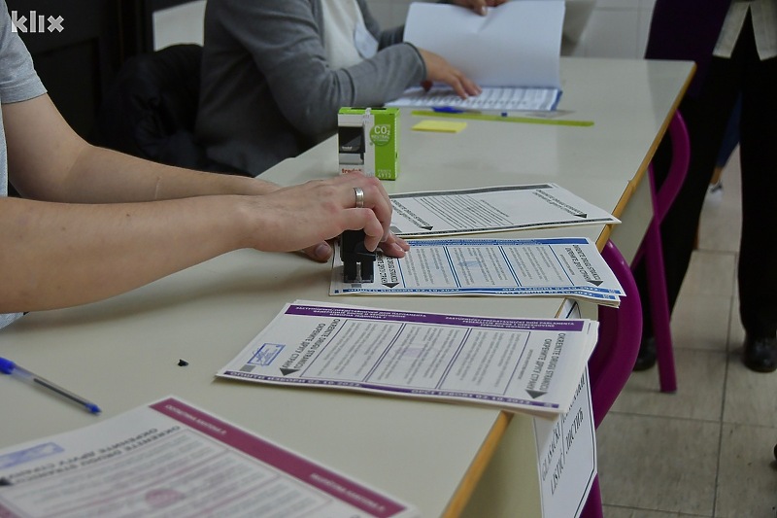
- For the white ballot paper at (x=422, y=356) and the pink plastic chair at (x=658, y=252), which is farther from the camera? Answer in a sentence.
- Depth comparison of the white ballot paper at (x=422, y=356) and the pink plastic chair at (x=658, y=252): the farther is the pink plastic chair.
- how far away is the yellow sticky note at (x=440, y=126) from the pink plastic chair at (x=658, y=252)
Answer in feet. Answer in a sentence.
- The pink plastic chair at (x=658, y=252) and the yellow sticky note at (x=440, y=126) are 1.6 feet apart.
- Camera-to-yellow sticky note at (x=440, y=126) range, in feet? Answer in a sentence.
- From the look of it, the yellow sticky note at (x=440, y=126) is 6.5 feet from the camera.
